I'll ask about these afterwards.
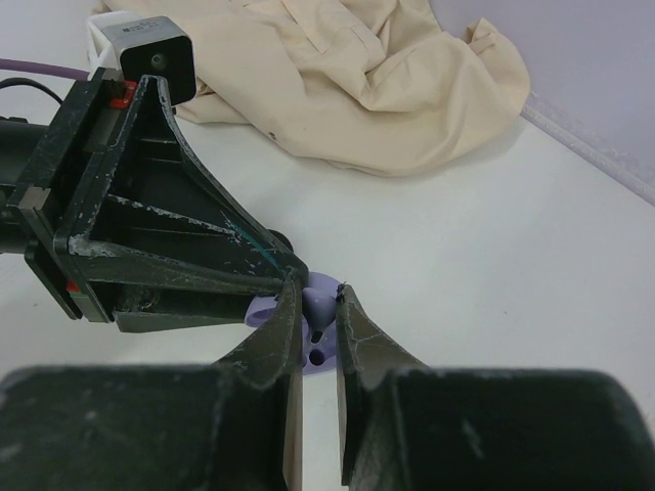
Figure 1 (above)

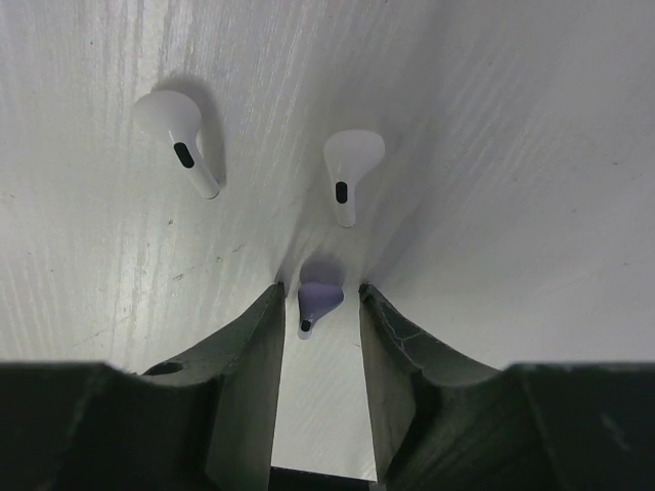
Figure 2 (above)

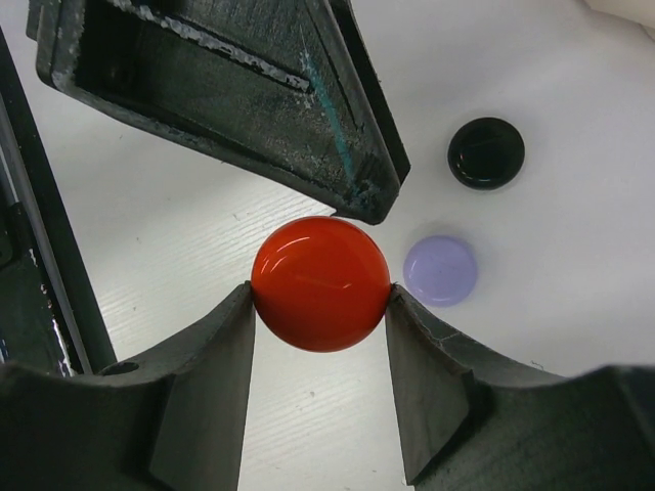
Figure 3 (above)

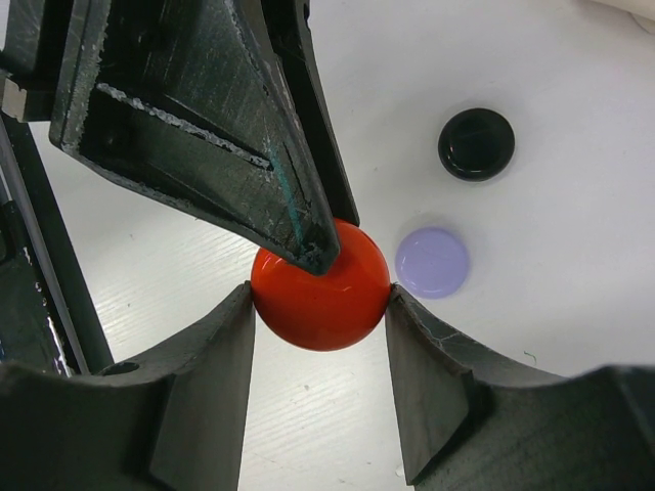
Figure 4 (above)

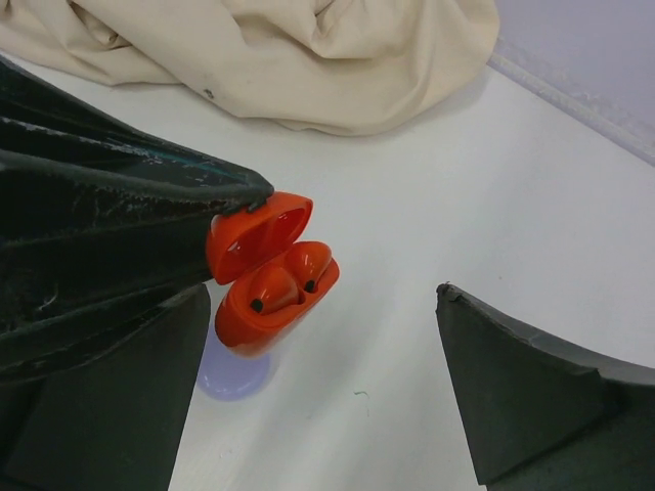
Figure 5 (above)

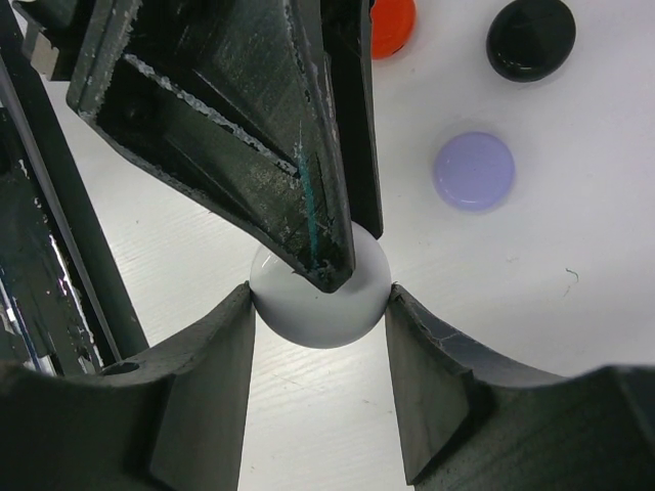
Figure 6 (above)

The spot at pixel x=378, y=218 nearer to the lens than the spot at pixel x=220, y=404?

no

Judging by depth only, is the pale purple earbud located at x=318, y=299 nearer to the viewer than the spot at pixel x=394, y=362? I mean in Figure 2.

no

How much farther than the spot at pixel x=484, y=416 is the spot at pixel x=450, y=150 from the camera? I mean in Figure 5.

278 mm

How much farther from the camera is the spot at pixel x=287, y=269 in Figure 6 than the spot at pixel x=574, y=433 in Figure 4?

88 mm

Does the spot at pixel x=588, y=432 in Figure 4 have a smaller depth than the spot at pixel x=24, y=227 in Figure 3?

yes

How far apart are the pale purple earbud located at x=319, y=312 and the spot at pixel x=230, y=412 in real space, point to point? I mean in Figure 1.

104 mm

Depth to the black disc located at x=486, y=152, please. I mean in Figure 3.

262 mm

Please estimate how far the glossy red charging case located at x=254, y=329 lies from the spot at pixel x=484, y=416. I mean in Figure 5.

66 mm

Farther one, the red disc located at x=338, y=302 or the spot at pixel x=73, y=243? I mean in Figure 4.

the spot at pixel x=73, y=243

